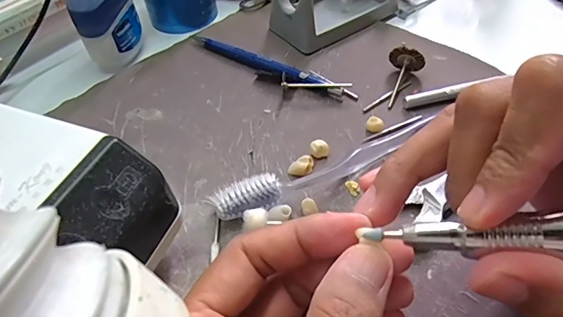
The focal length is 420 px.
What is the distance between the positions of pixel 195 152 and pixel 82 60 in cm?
14.9

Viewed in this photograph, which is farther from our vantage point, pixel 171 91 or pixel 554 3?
pixel 554 3

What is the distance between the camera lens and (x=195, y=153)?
0.839ft

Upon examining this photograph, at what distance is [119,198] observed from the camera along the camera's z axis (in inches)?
6.53

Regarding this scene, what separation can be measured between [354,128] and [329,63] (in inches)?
2.73

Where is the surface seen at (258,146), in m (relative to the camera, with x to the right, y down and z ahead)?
(-0.014, -0.007, 0.256)

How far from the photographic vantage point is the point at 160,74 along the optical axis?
1.024ft

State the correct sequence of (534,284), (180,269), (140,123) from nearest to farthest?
(534,284) < (180,269) < (140,123)

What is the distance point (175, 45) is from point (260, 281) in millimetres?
245

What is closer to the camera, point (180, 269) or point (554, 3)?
point (180, 269)

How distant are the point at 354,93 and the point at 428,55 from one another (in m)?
0.071

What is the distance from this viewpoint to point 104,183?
164 mm

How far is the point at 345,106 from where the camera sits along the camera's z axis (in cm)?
27.5

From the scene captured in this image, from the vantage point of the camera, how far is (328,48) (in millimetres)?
319

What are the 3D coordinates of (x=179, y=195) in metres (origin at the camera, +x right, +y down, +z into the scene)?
(-0.058, 0.021, 0.235)

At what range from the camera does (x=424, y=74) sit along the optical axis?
290 mm

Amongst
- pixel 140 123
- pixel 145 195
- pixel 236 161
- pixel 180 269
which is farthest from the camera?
pixel 140 123

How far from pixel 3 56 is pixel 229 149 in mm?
185

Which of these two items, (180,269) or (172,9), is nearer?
(180,269)

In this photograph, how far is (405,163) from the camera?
0.141m

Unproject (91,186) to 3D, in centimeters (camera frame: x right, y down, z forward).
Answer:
(-7.3, 1.1, 16.1)

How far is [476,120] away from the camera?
0.405ft

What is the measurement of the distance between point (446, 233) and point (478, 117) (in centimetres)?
3.6
